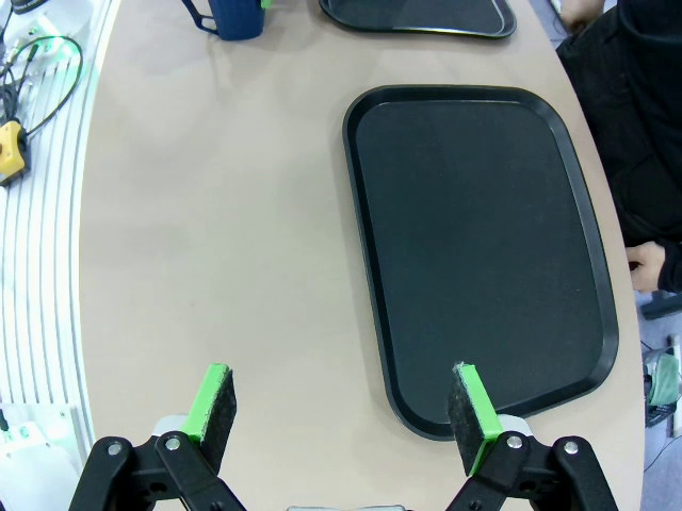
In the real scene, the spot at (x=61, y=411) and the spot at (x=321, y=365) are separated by 39 centimeters, point to point.
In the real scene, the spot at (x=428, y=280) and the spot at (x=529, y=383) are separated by 15 centimeters, point to point.
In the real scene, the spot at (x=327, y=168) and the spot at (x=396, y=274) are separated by 12 centimeters, point to point.
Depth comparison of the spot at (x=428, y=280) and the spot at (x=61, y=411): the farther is the spot at (x=61, y=411).
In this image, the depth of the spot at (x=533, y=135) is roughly 39 centimeters.
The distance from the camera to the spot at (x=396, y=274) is 34 centimeters.
